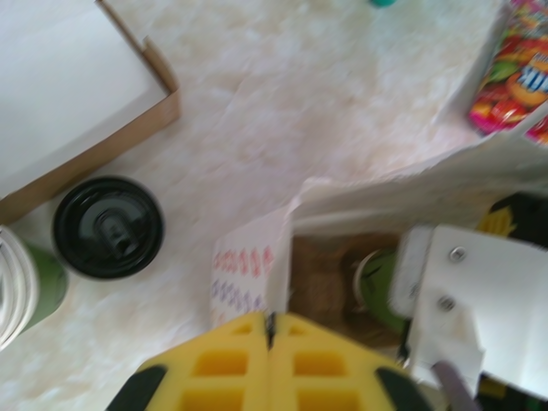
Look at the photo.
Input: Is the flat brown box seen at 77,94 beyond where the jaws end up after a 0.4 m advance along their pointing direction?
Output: No
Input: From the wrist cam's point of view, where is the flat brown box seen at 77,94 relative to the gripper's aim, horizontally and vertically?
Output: Left 0.182 m; up 0.030 m
